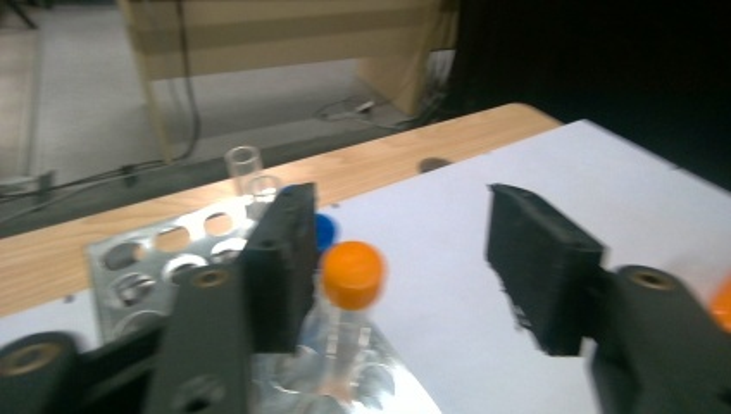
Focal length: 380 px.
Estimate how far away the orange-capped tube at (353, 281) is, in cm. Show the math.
True size: about 2.2 cm
Edge pixels: (353, 242), (353, 309)
Size in the image = 309 - 242 = 67 px
Depth = focal length * true size / size in the image = 380 * 2.2 / 67 = 12.5 cm
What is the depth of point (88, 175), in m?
1.381
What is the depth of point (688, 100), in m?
0.901
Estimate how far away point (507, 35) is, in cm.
127.7
